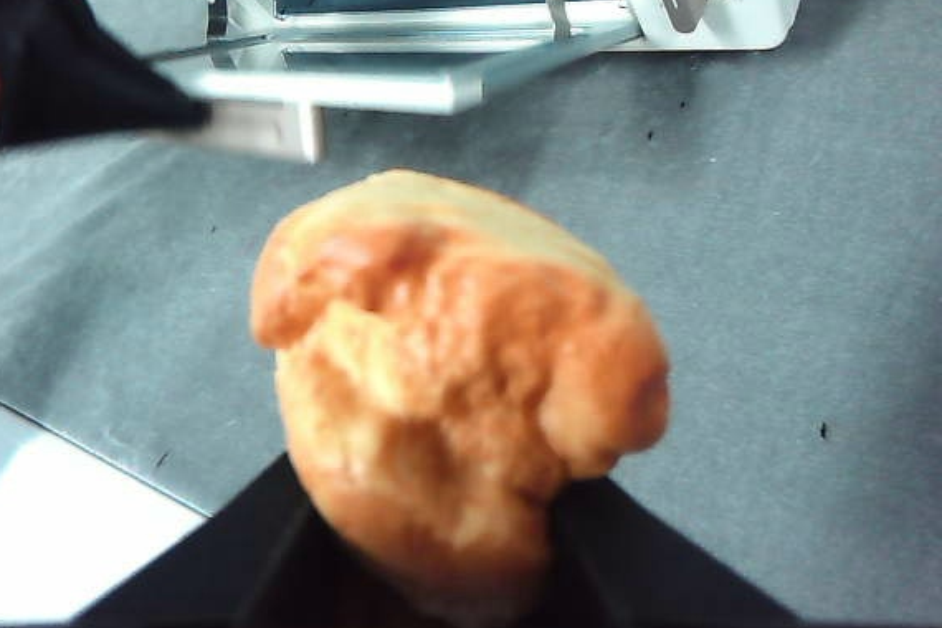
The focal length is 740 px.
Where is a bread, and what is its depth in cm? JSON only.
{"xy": [470, 362], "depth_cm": 7.8}
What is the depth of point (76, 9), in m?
0.318
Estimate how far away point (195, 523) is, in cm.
41.2
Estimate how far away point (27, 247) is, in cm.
63.3
